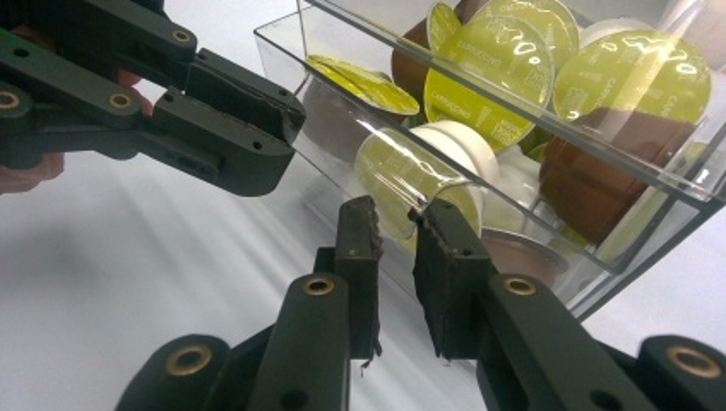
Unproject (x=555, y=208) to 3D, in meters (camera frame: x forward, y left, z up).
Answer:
(0.109, -0.057, -0.001)

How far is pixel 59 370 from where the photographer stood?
0.553 ft

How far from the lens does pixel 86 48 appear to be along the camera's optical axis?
0.126 metres

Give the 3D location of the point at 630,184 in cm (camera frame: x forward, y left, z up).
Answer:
(9.1, -6.6, 0.5)

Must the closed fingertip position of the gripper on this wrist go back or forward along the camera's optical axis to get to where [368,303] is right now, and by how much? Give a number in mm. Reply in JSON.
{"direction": "back", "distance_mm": 39}

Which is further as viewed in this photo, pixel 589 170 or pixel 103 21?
pixel 103 21

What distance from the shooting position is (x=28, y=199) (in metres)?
0.233

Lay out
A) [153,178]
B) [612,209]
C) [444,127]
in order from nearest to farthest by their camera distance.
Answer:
[612,209] < [444,127] < [153,178]

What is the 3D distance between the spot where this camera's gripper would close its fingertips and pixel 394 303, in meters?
0.083

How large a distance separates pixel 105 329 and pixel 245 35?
0.282 m

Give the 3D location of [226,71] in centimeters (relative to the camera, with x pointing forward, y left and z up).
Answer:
(12.3, 4.5, 4.4)

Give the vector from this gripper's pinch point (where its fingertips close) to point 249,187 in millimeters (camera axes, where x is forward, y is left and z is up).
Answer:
(7, 45, 12)

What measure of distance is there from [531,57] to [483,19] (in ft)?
0.098

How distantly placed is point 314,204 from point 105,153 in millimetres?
128

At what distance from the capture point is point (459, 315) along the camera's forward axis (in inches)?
2.90

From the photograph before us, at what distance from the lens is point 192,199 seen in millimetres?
229

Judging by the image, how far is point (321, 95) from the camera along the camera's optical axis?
0.126m

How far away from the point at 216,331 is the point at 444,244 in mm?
143

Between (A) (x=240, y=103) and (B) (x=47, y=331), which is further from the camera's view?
(B) (x=47, y=331)

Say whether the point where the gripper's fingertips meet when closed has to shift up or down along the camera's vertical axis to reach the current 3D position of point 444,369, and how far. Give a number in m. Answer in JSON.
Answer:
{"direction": "down", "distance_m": 0.066}

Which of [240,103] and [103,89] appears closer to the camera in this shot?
[103,89]

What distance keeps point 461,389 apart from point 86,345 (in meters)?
0.175

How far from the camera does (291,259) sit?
7.90 inches

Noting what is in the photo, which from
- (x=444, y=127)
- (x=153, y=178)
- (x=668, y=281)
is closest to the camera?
(x=444, y=127)

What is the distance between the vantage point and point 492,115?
0.139 m

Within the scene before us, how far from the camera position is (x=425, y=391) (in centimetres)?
15.9

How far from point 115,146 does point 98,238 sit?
0.461 feet
